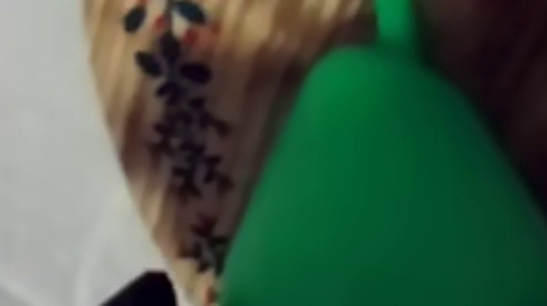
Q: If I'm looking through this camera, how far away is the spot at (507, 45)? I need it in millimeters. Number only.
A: 139
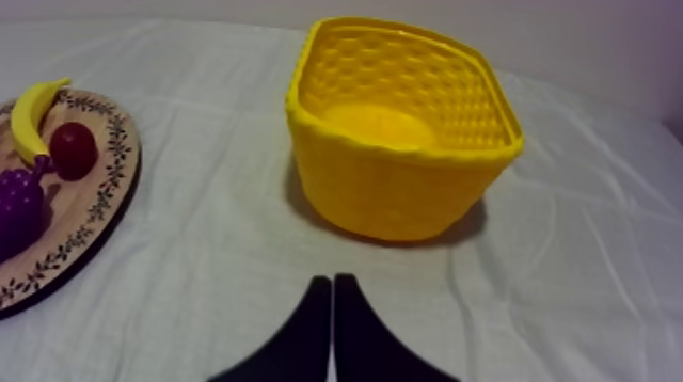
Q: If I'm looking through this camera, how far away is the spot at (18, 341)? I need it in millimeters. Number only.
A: 218
